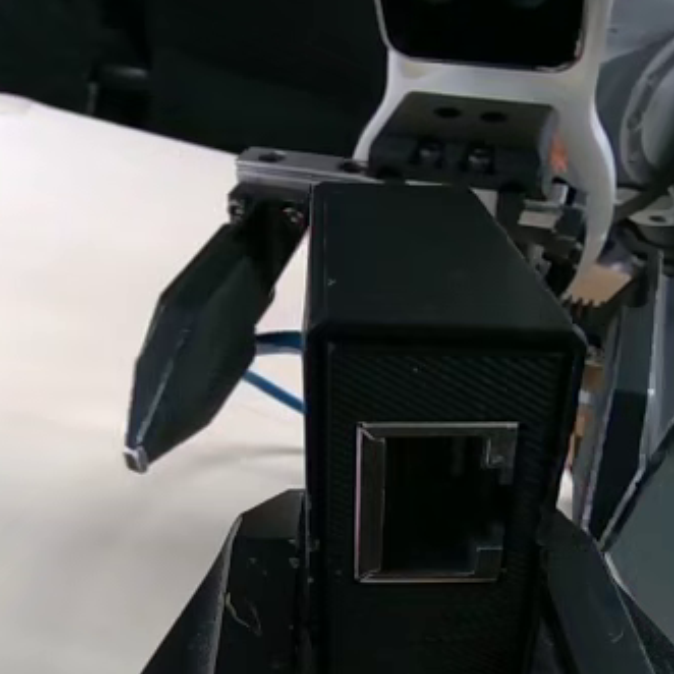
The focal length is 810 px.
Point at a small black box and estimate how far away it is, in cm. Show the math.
Pixel: (444, 353)
Edge pixels: (307, 516), (541, 524)
Apparent span = sqrt((541 - 307)^2 + (524 - 516)^2) = 234 px
Actual span ≈ 2.0 cm
Depth = focal length * actual span / apparent span = 810 * 2.0 / 234 = 6.9 cm
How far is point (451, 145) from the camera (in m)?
0.162
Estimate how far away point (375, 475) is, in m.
0.068
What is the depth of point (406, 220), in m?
0.087
